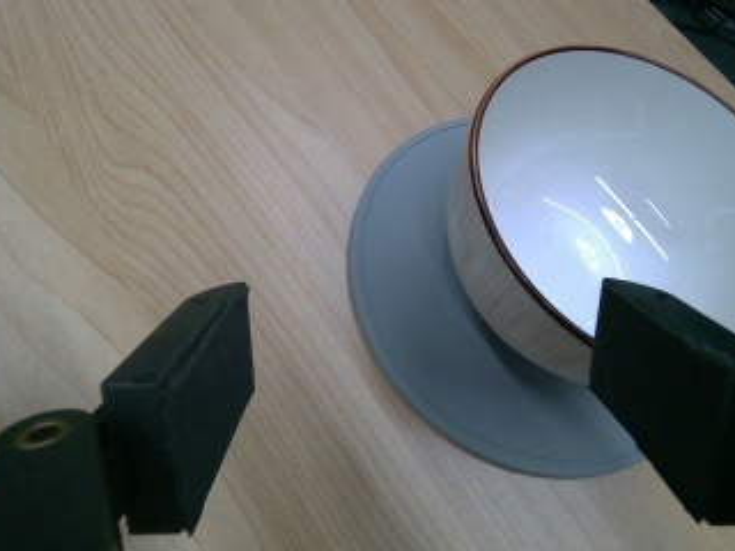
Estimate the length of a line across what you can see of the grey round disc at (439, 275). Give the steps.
Real size ≈ 13.4 cm
Endpoints: (382, 166), (543, 473)
Apparent size = √((543 − 382)² + (473 − 166)²) = 347 px
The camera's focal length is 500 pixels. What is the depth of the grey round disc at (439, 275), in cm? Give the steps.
Distance from the camera = focal length × real size / apparent size = 500 × 13.4 / 347 = 19.3 cm
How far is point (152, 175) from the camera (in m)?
0.193
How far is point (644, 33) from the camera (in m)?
0.308
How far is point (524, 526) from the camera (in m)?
0.170
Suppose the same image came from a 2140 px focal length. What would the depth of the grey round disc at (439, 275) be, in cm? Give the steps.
Distance from the camera = focal length × real size / apparent size = 2140 × 13.4 / 347 = 82.6 cm
